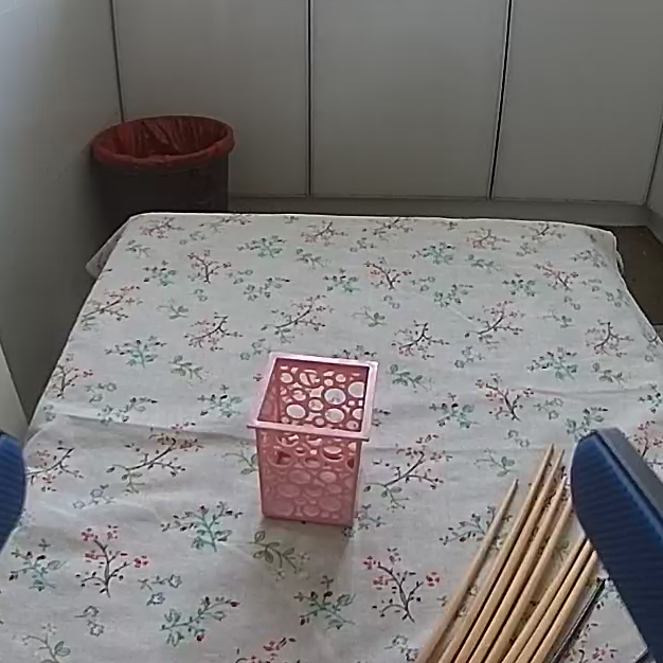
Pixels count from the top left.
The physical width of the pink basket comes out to 6.8 centimeters.
